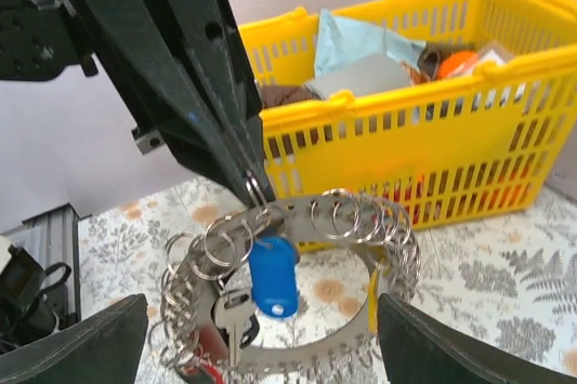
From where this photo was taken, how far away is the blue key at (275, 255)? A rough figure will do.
about 20 centimetres
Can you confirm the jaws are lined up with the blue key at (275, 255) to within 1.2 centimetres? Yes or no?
no
